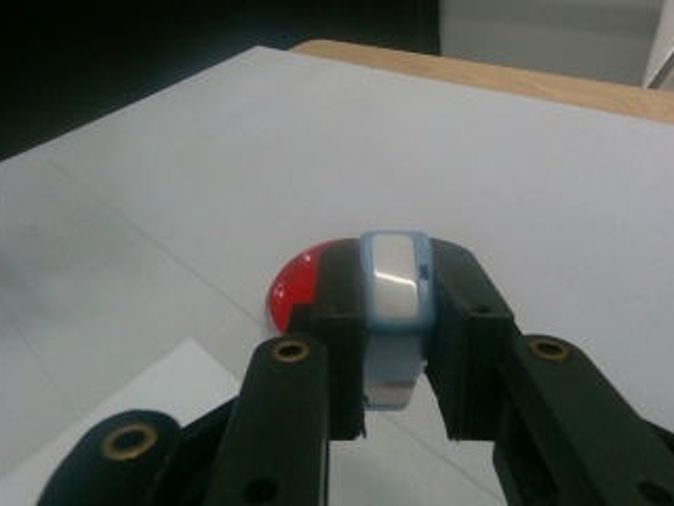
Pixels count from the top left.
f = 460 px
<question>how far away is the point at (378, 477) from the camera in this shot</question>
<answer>I'd estimate 0.175 m.</answer>
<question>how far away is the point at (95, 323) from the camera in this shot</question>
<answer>I'd estimate 0.266 m.</answer>
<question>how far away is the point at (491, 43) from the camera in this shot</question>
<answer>I'd estimate 1.585 m.</answer>
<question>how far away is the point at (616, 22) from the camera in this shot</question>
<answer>I'd estimate 1.341 m.</answer>
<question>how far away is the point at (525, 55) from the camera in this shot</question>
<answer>I'd estimate 1.543 m.</answer>
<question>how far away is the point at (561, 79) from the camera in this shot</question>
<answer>I'd estimate 0.443 m.</answer>
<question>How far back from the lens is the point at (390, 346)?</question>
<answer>Roughly 0.087 m.</answer>
